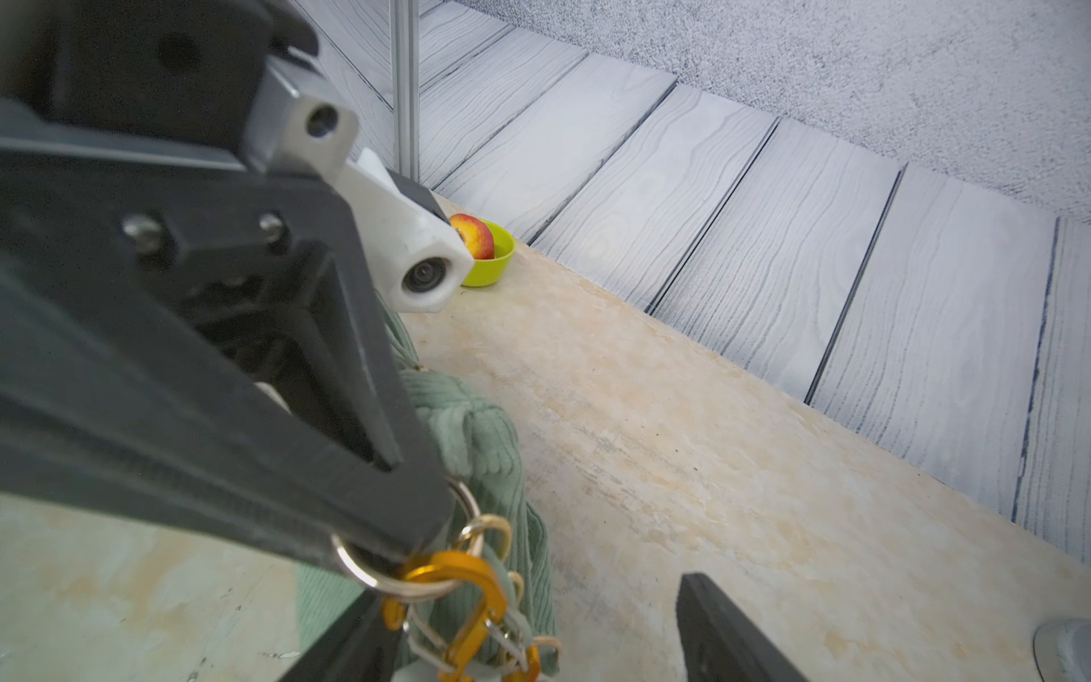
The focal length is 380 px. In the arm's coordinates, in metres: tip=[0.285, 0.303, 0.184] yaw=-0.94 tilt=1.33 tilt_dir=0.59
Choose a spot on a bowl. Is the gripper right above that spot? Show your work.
Bowl: at (486, 271)
Where the gripper would land: below the image
Gap right in the image ≈ -0.042 m
Gap up in the image ≈ 0.359 m
Image right, in the arm's axes = (cos(yaw), sin(yaw)) = (cos(-0.94), sin(-0.94)) = (0.590, -0.808)
Image up, in the arm's axes = (-sin(yaw), cos(yaw)) = (0.808, 0.590)
Move = gap right × image right + gap up × image up = -0.042 × (0.590, -0.808) + 0.359 × (0.808, 0.590) = (0.265, 0.246) m
Target = tip + move = (0.285, 0.303) + (0.265, 0.246) = (0.550, 0.549) m
Length of the move = √(0.265² + 0.246²) = 0.362 m
Lined up (within 0.02 m)? 0.362 ≥ 0.02, so no
